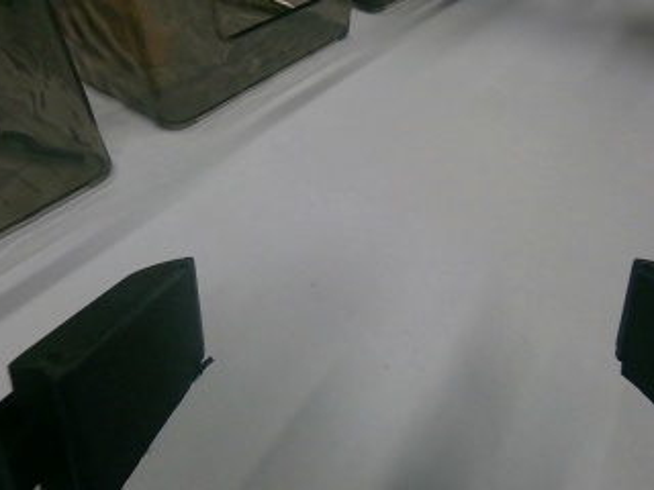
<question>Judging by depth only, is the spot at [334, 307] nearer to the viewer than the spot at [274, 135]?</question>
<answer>Yes</answer>
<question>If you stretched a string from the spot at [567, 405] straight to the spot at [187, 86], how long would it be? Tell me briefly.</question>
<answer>20.0 centimetres</answer>
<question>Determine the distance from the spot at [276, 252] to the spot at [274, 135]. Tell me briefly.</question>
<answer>Best guess: 7.3 centimetres.</answer>
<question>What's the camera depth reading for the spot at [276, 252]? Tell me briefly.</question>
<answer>Depth: 17.1 centimetres.</answer>
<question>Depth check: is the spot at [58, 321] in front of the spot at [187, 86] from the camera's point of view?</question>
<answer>Yes</answer>
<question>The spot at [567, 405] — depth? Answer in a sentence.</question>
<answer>Its depth is about 13.5 centimetres.</answer>
